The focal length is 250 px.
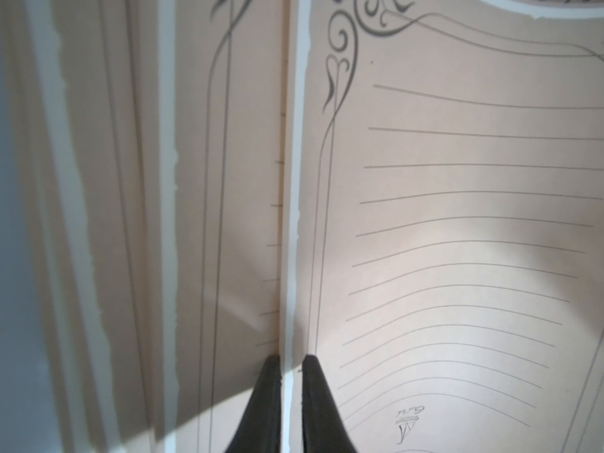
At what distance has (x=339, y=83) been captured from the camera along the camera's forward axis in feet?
0.255

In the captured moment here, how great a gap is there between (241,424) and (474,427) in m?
0.157

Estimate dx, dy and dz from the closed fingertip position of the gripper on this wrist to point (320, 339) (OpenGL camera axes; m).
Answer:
(0.011, 0.007, -0.009)

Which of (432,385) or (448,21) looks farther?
(432,385)

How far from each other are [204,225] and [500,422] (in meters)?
0.190

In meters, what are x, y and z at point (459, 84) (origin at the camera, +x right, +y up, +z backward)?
(0.059, 0.050, -0.098)

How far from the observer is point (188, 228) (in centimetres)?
6.8

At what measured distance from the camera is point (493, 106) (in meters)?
0.106

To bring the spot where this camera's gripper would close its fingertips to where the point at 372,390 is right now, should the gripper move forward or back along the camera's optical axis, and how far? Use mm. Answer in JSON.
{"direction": "forward", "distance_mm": 35}

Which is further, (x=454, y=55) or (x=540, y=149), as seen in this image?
(x=540, y=149)

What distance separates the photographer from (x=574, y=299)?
130 mm

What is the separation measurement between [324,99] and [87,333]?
8.9cm

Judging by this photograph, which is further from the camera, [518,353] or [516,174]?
[518,353]

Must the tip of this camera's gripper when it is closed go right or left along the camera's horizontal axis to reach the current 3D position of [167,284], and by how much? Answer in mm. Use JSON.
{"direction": "left", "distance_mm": 34}

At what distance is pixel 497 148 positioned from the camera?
0.112 meters

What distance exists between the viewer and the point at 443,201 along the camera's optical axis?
11.1cm

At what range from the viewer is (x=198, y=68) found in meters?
0.059

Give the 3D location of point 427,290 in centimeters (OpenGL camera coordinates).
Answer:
(6.0, -2.8, -12.4)

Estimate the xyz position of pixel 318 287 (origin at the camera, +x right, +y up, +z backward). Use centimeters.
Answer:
(0.6, -2.1, -9.6)

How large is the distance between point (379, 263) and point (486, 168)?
6.1 centimetres

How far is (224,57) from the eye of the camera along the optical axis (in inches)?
2.41

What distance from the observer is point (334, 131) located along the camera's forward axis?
8.1 cm

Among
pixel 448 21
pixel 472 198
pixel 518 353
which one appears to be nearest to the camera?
pixel 448 21

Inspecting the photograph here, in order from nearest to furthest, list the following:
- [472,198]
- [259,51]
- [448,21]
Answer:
[259,51], [448,21], [472,198]

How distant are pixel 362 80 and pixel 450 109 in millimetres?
42

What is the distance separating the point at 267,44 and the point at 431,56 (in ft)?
0.196

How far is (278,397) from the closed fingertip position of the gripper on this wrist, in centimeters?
1.6
